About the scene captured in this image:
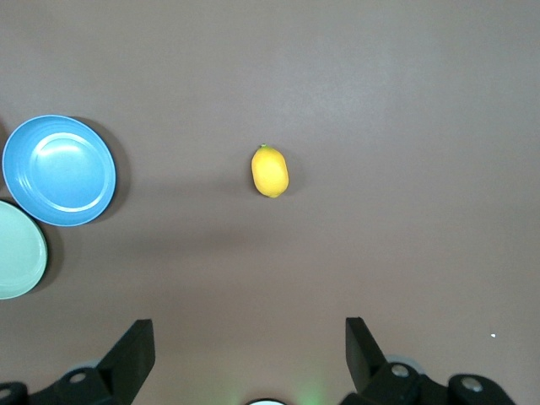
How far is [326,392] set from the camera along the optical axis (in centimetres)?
70.5

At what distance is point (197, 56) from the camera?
559 millimetres

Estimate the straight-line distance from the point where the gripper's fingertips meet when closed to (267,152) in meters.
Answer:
0.41

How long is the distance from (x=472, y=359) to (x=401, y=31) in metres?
0.67

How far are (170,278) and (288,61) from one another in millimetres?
467

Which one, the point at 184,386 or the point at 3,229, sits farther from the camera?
the point at 184,386

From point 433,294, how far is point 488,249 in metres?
0.14

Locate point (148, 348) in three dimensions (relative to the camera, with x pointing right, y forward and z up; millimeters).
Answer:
(-55, 143, -64)

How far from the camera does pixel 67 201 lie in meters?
0.60

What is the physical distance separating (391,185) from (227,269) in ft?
1.16

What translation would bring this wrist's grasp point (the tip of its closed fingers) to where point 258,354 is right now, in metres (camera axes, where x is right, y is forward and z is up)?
(-0.018, 0.523, -0.259)

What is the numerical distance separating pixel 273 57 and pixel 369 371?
542 millimetres

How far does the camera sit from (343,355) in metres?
0.68

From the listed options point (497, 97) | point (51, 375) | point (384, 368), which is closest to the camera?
point (384, 368)

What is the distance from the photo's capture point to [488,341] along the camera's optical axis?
0.67 metres

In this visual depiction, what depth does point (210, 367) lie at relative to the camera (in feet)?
2.28

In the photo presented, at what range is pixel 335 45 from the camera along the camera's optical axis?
21.72 inches

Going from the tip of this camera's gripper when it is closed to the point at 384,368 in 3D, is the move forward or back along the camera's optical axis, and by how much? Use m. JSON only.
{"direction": "back", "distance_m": 0.055}

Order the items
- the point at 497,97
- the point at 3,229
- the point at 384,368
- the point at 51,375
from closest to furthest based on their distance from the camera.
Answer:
the point at 384,368 → the point at 497,97 → the point at 3,229 → the point at 51,375

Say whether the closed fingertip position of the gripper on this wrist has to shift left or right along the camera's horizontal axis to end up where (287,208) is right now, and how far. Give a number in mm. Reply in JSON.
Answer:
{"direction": "right", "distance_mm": 39}

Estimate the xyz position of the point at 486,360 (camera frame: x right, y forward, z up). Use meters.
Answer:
(0.451, 0.681, -0.330)

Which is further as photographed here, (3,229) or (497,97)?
(3,229)

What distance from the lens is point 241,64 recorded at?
1.842 ft

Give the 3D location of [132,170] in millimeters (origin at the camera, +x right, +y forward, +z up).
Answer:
(-260, 605, 63)

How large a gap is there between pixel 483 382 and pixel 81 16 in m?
0.70

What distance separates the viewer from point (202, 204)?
24.31 inches

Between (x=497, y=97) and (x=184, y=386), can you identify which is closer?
(x=497, y=97)
